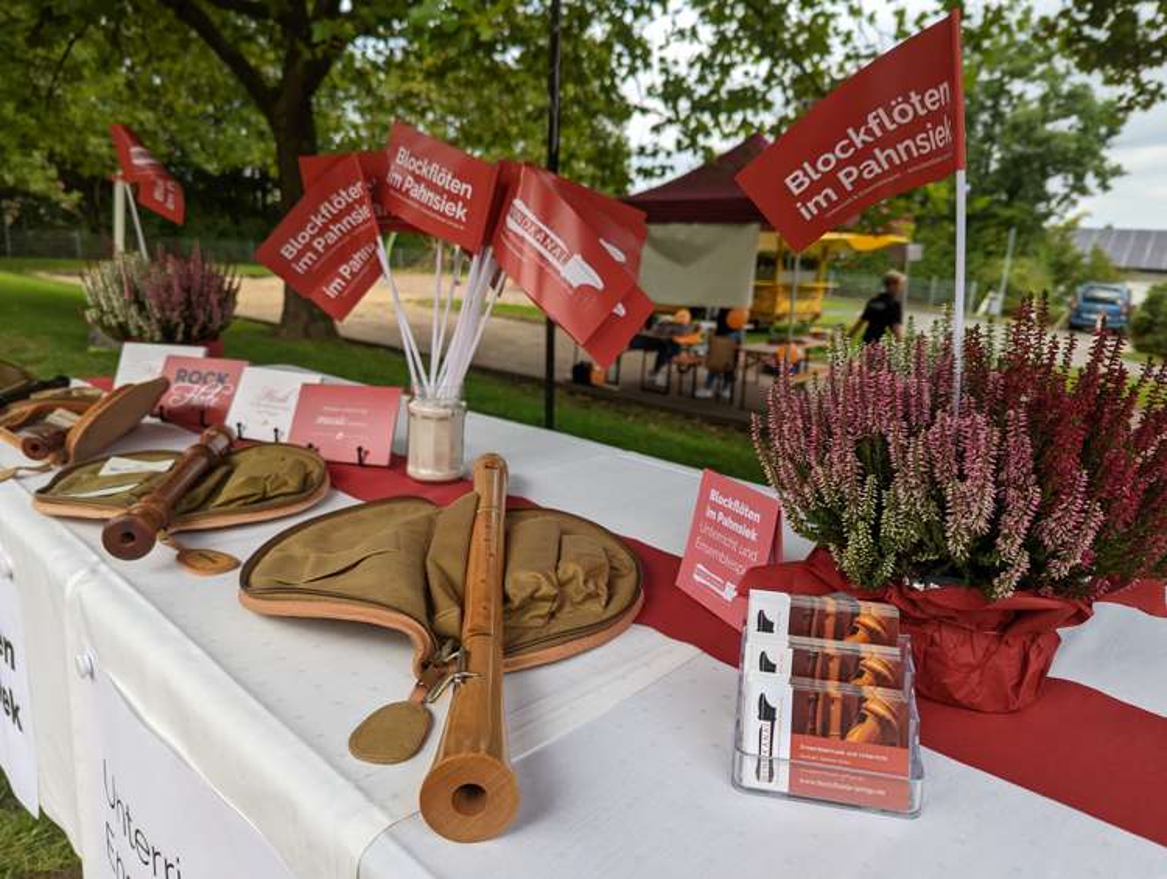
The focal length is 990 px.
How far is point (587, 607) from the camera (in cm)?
72.6
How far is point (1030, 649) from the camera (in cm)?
62.7
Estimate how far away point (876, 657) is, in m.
0.578
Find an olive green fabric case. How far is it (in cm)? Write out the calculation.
Position in the image: (430, 577)
Edge pixels: (246, 565), (641, 593)
Size in the image = √((641 − 246)² + (593 − 565)²) = 396 px
Actual size ≈ 29.3 cm
Distance = focal length × actual size / size in the image = 990 × 29.3 / 396 = 73.2 cm
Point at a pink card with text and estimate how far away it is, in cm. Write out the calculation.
Position in the image: (728, 543)
Edge pixels: (713, 612), (741, 484)
Size in the image = √((741 − 713)² + (612 − 484)²) = 131 px
Actual size ≈ 10.2 cm
Distance = focal length × actual size / size in the image = 990 × 10.2 / 131 = 77.1 cm
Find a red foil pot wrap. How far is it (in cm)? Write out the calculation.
Position in the image: (954, 632)
Edge pixels: (746, 573), (1047, 663)
Size in the image = √((1047 − 746)² + (663 − 573)²) = 314 px
Actual size ≈ 19.9 cm
Distance = focal length × actual size / size in the image = 990 × 19.9 / 314 = 62.7 cm
